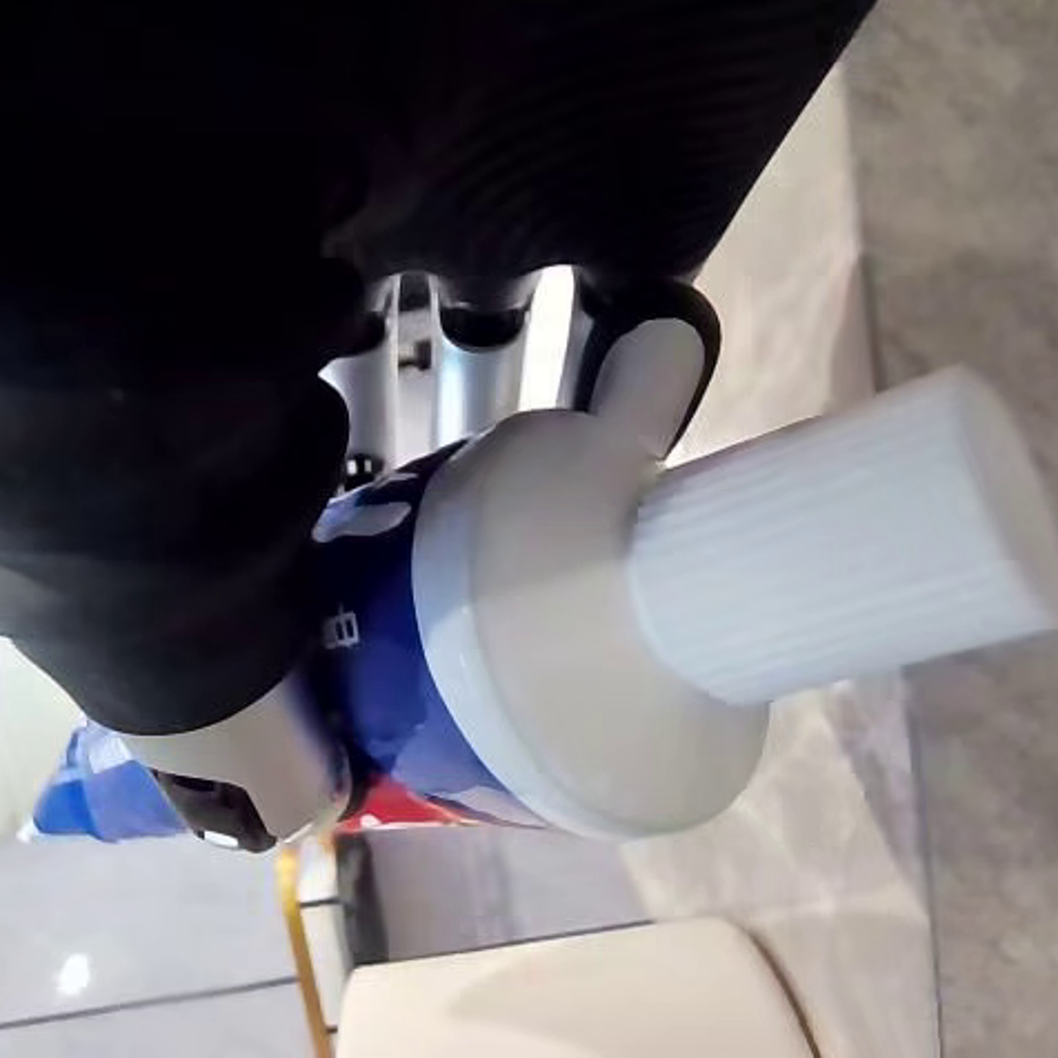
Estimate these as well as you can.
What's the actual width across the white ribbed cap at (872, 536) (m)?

About 0.025 metres.

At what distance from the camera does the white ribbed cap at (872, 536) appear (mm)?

Its depth is about 61 millimetres.

